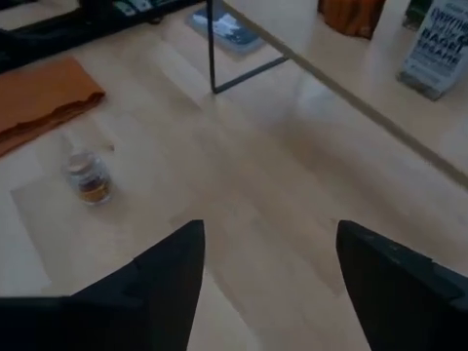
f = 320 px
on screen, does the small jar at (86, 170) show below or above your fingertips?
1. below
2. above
2. above
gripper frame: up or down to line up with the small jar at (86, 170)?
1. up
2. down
2. down
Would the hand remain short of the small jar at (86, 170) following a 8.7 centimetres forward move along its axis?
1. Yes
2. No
1. Yes
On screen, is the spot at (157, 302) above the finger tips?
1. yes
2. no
2. no
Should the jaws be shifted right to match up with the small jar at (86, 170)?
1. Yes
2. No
2. No
